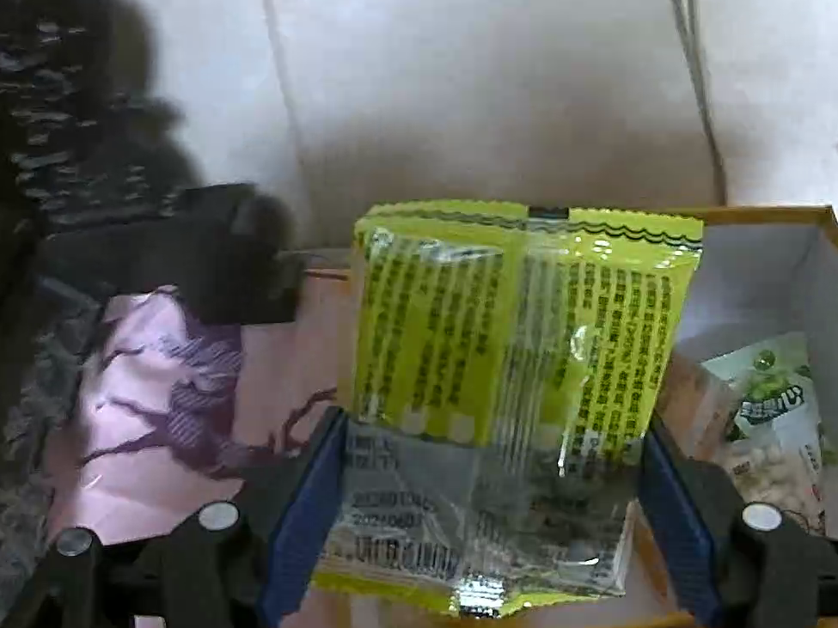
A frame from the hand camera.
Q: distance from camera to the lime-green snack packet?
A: around 3.9 inches
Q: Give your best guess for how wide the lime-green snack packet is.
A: around 2.4 inches
